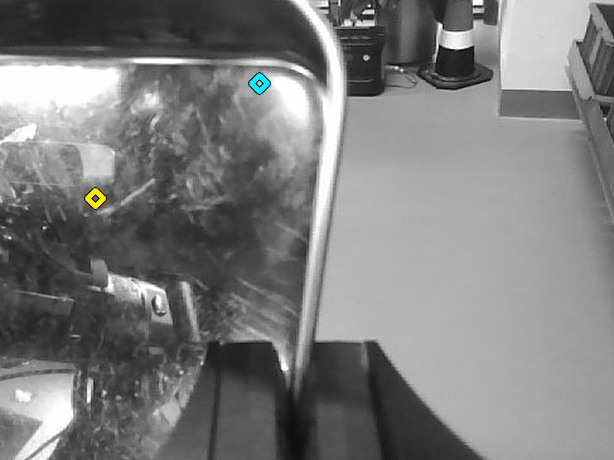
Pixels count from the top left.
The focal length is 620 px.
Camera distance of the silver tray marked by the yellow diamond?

It's about 198 mm away.

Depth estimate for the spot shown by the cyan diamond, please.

Looks like 180 mm.

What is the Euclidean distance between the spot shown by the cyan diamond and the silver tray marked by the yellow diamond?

Just about 65 mm.

